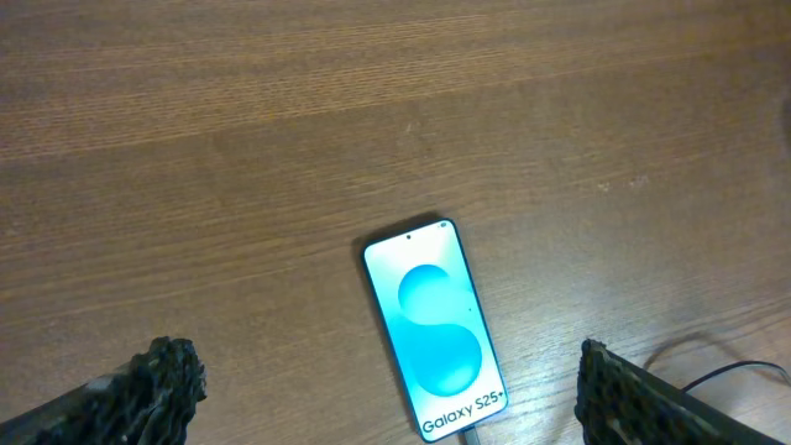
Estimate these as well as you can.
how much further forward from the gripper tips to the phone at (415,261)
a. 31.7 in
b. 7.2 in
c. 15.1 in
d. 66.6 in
b.
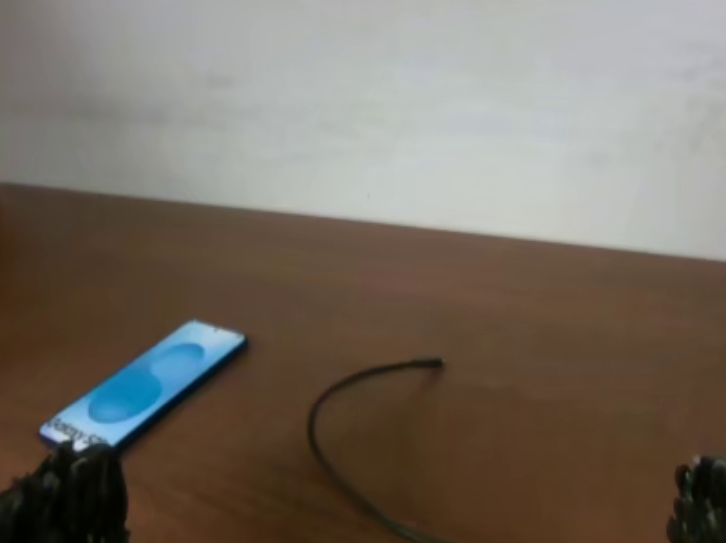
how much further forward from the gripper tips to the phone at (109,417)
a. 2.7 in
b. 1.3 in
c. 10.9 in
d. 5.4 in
c.
